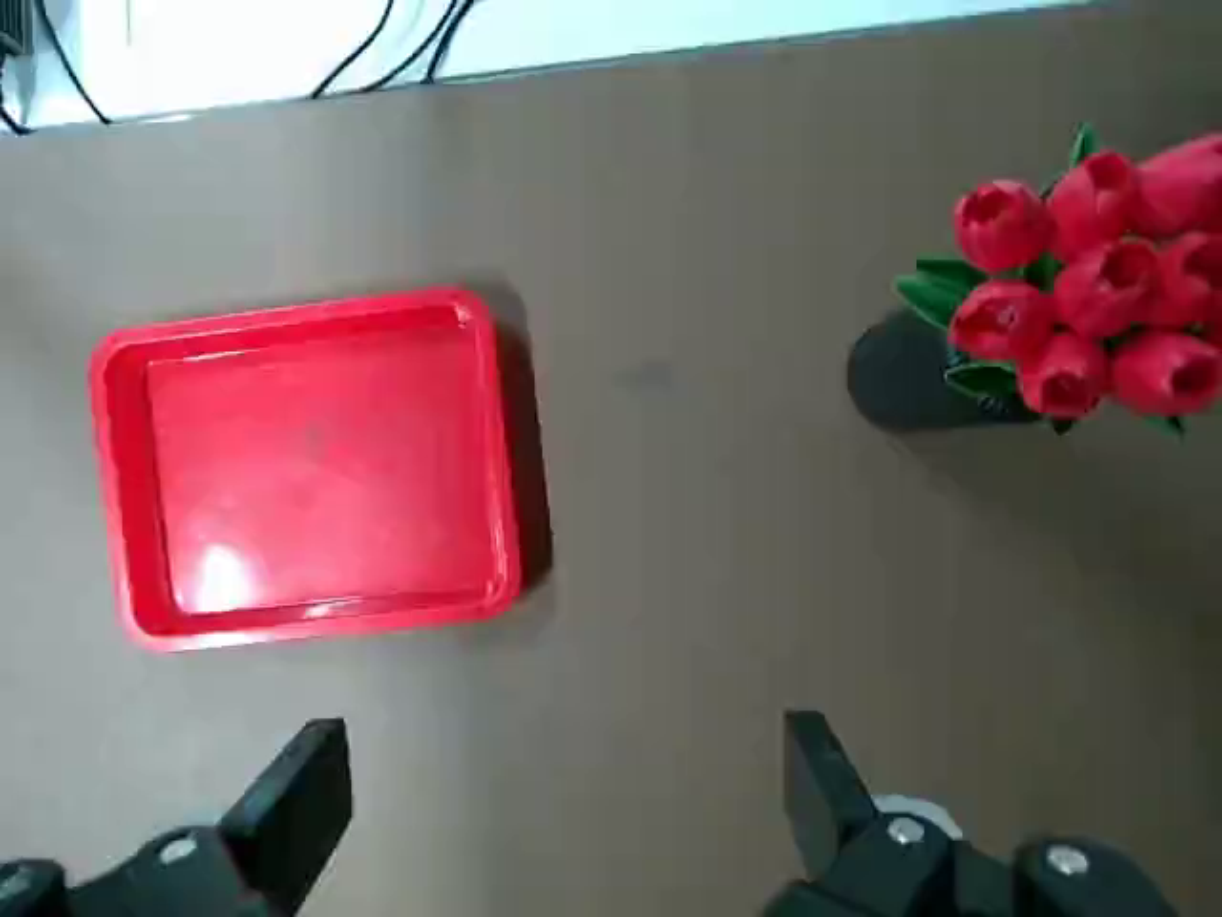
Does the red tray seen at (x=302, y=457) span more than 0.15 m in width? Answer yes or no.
Yes

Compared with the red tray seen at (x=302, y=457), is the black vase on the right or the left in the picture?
Right

